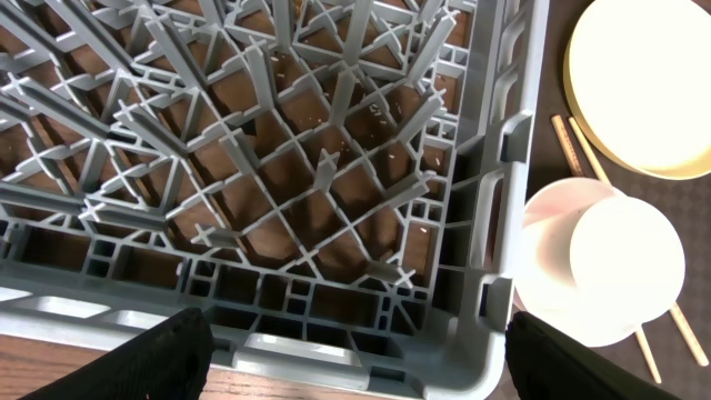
Operator: how much left or right till im lined up with the chopstick @ 682,323
Robot: 0.284 meters right.
Operator: Robot, is the grey rack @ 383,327 under 0.1 meters from your finger tips? Reply YES or NO.
Robot: NO.
Operator: How far off is the chopstick @ 682,323 from whoever took this picture?
Robot: 0.313 meters.
